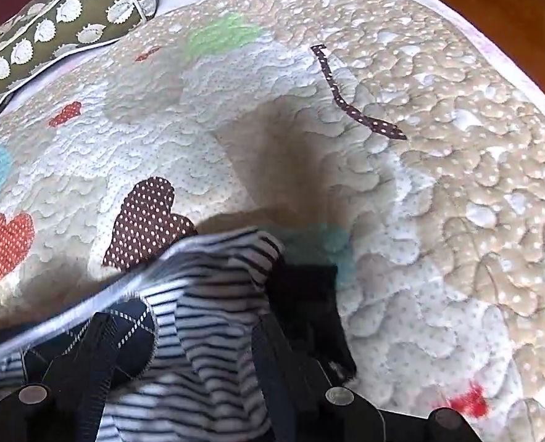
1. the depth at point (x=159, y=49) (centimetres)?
33.9
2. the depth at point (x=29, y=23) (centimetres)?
36.9
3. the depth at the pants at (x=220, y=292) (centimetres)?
17.3
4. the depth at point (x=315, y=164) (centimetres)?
20.3
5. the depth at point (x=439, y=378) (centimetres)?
12.9
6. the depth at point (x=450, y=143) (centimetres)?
17.6
